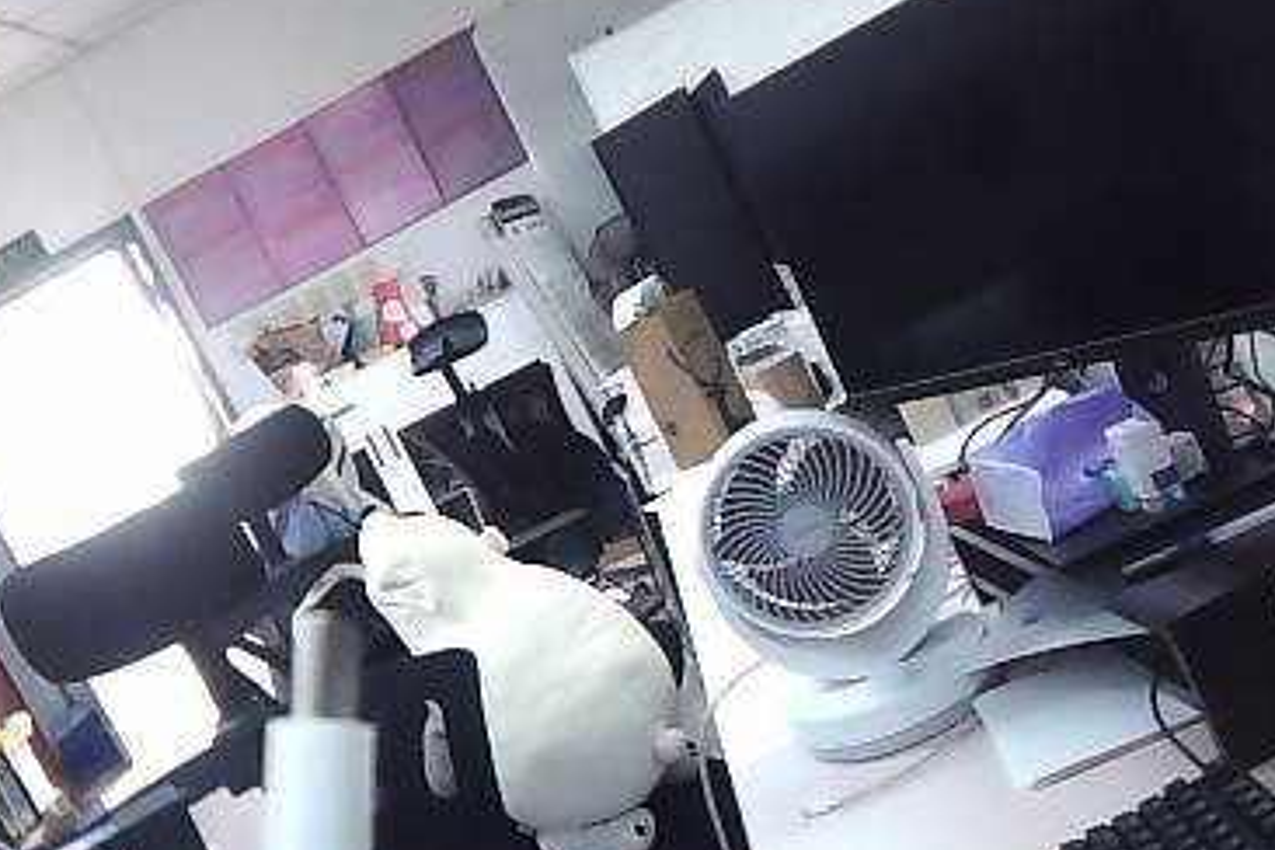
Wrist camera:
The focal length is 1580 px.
<question>Let me know the length of the desk fan at (x=820, y=520).
A: 0.60m
B: 1.14m
C: 0.17m
D: 0.32m</question>
<answer>D</answer>
<question>Measure the width of the desk fan at (x=820, y=520) from the image.
A: 0.10m
B: 0.21m
C: 0.04m
D: 0.45m</question>
<answer>B</answer>
